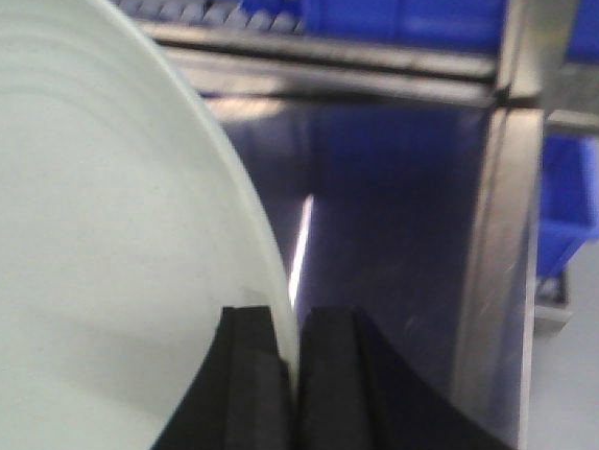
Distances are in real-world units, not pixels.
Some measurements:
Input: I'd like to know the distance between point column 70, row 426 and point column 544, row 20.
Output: Estimated: 0.552 metres.
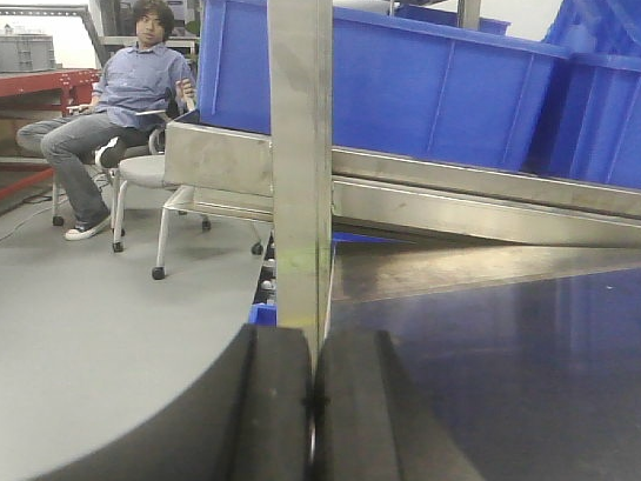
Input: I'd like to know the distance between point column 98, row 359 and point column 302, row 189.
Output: Estimated: 1.411 metres.
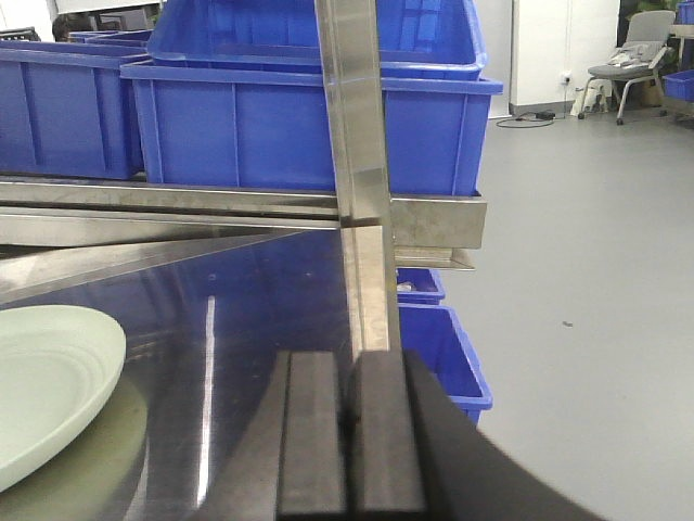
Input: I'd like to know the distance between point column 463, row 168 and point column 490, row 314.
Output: Estimated: 1.308 metres.
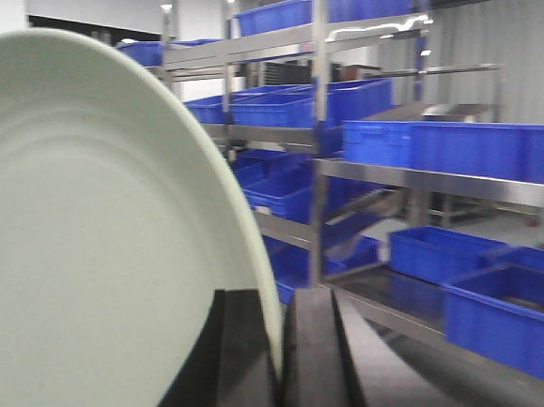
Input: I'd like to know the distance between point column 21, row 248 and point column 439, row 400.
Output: Estimated: 0.143 metres.
